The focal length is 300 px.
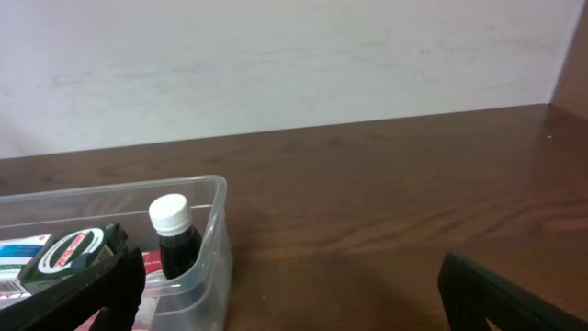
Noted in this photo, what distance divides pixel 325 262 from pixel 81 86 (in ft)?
1.830

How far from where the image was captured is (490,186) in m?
0.398

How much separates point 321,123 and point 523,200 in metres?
0.364

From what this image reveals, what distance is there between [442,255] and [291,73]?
402 mm

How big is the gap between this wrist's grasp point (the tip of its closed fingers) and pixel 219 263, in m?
0.169

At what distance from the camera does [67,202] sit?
0.299m

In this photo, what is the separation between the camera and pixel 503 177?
41.1cm

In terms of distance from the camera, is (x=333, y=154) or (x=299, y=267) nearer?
(x=299, y=267)

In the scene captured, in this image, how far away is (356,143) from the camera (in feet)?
1.770

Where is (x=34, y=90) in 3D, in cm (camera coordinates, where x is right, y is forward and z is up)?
(-48.7, 55.9, 14.0)

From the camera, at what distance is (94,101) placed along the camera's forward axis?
0.575 metres

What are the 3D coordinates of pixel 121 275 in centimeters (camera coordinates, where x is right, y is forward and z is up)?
(-4.8, 8.4, -3.2)

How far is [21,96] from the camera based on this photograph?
0.563m

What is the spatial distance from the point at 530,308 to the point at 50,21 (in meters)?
0.691

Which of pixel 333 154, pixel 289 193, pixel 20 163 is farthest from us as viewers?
pixel 20 163

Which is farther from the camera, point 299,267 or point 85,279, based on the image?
point 299,267

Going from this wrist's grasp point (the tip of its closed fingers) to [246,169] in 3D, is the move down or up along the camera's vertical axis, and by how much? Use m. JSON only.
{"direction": "up", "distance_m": 0.026}

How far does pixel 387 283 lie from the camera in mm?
283

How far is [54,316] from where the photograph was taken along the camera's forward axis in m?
0.063

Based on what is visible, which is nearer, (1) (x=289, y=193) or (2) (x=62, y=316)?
(2) (x=62, y=316)

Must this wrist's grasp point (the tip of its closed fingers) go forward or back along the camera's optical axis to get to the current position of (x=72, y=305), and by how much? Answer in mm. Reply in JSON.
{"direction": "back", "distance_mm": 28}

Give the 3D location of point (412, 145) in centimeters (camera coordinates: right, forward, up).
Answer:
(21.0, 51.3, 3.2)

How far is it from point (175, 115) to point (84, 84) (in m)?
0.173

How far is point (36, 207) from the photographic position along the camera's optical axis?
0.983 ft

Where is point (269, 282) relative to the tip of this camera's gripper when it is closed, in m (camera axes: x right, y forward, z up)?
(-0.021, 0.202, -0.083)

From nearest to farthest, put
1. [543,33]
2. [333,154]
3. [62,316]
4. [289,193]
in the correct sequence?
[62,316] < [289,193] < [333,154] < [543,33]

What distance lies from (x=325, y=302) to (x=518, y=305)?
22.9cm
